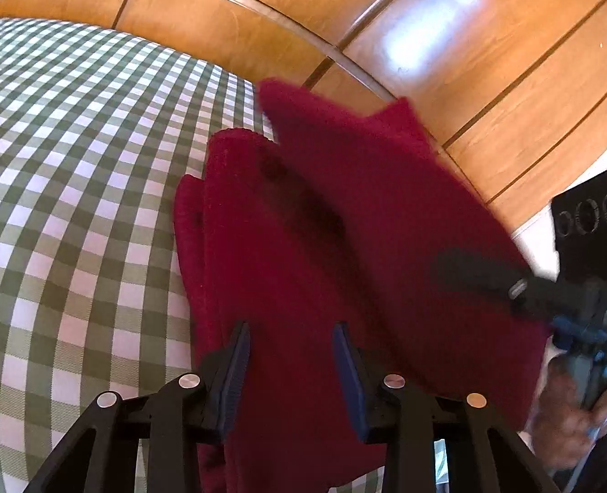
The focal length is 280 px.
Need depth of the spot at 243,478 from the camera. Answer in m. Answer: 0.095 m from the camera.
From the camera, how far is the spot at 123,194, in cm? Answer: 14.9 cm.
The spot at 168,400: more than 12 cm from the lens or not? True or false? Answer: False
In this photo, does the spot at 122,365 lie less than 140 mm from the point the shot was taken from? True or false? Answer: True
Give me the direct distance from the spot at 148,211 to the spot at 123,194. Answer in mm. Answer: approx 22 mm
